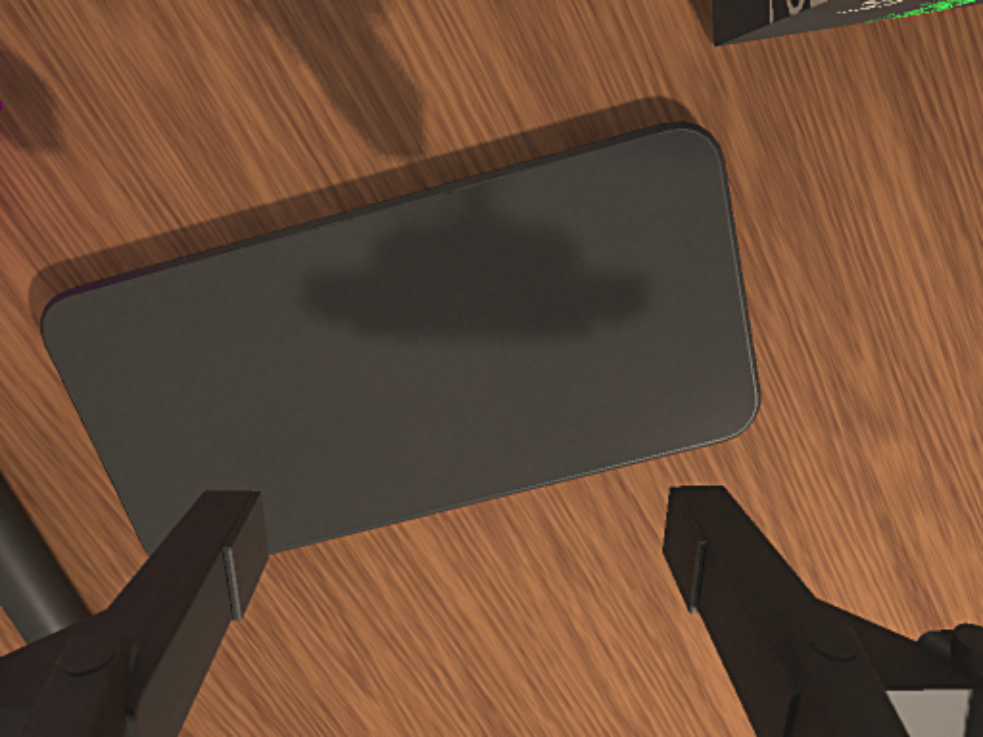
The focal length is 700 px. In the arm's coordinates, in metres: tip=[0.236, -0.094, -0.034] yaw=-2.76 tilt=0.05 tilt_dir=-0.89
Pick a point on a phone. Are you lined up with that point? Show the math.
Phone: at (425, 344)
Spot straight below the gripper: (470, 384)
Offset right in the image ~ -0.011 m
Offset up in the image ~ 0.010 m
Image right, in the arm's axes = (cos(yaw), sin(yaw)) = (cos(-2.76), sin(-2.76)) = (-0.928, -0.372)
Image up, in the arm's axes = (-sin(yaw), cos(yaw)) = (0.372, -0.928)
Move = offset right * image right + offset up * image up = -0.011 * (-0.928, -0.372) + 0.010 * (0.372, -0.928) = (0.014, -0.005) m
Target = tip + move = (0.236, -0.094) + (0.014, -0.005) = (0.250, -0.099) m
Distance to move = sqrt(0.014**2 + (-0.005)**2) = 0.015 m
Lined up (within 0.02 m)? 0.015 < 0.02, so yes
